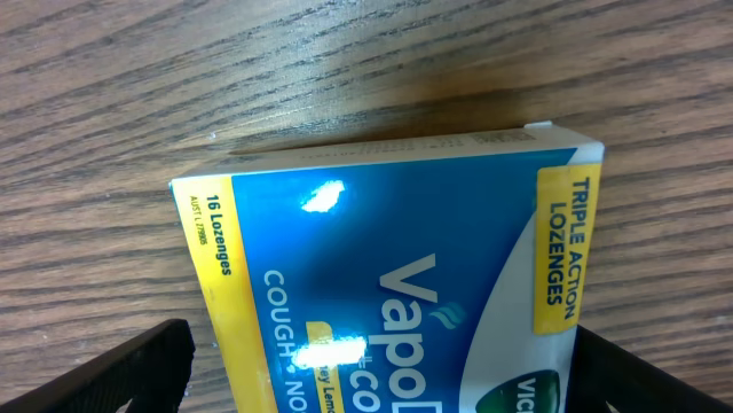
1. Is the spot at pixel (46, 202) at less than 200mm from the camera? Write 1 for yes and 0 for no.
1
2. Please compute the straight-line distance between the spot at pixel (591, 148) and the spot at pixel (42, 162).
133mm.
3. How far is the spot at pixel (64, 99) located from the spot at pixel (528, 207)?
115mm.
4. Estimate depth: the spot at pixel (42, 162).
102mm.
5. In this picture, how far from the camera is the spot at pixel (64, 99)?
96mm.
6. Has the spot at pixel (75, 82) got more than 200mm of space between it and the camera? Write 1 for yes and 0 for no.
0
